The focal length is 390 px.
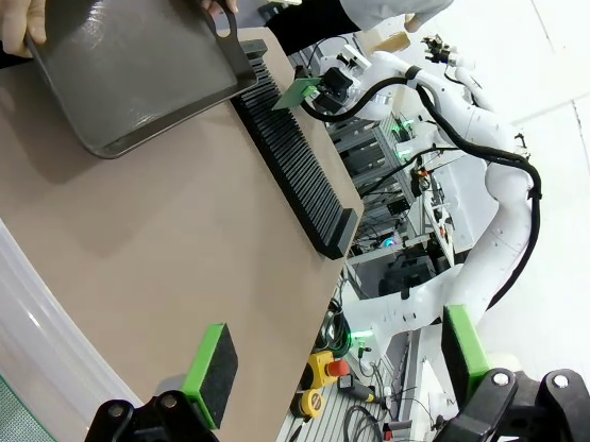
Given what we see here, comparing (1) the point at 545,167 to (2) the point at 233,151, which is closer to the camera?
(2) the point at 233,151

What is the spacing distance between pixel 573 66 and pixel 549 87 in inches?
15.75

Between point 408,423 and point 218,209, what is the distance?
1004mm

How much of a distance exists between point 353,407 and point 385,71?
89.3 cm

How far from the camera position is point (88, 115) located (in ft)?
1.223

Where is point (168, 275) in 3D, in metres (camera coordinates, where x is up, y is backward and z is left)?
(-0.067, -0.453, 0.155)

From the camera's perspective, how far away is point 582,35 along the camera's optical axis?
115.64 inches

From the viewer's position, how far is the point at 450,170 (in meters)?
2.573

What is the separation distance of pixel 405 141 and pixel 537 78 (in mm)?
2152

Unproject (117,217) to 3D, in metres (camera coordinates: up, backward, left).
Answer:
(0.004, -0.413, 0.204)

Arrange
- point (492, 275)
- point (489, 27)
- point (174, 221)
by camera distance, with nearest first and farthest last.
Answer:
point (174, 221)
point (492, 275)
point (489, 27)

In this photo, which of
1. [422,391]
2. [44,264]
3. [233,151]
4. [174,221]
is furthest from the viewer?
[422,391]

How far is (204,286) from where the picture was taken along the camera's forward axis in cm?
50.1

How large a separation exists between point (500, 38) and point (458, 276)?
3.631 m

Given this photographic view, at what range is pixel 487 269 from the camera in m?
0.817

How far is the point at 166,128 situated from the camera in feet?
1.476

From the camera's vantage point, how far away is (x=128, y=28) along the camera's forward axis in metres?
0.431

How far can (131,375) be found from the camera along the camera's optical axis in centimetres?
36.0

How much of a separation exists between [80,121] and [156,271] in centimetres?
19.5

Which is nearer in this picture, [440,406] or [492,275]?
[492,275]

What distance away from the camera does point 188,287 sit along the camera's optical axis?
0.475 meters

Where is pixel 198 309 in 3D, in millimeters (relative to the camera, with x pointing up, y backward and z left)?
(-114, -476, 124)

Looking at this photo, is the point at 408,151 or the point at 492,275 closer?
the point at 492,275
